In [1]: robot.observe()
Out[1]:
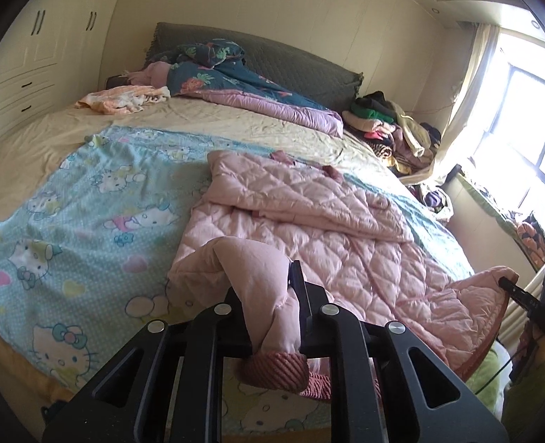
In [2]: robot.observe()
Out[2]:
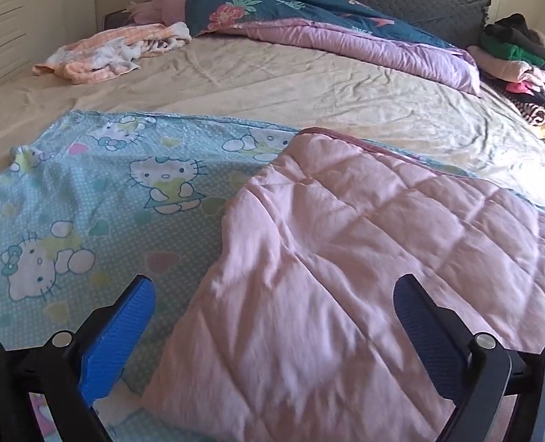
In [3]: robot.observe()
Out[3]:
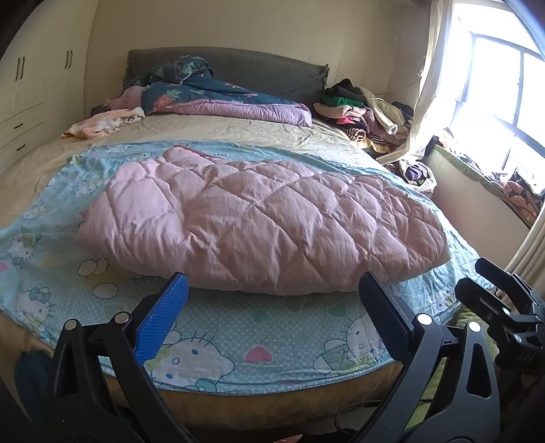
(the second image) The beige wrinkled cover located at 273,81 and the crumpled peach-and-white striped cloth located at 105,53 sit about 19.5 inches from each other.
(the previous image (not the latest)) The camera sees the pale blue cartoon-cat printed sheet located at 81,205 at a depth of 11.7 inches.
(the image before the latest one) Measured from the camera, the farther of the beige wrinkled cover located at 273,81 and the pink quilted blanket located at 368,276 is the beige wrinkled cover.
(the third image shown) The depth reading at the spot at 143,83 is 46.6 inches.
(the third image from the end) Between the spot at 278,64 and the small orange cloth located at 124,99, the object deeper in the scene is the spot at 278,64.
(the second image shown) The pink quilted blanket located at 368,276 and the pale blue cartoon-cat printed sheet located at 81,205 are 12.4 inches apart.
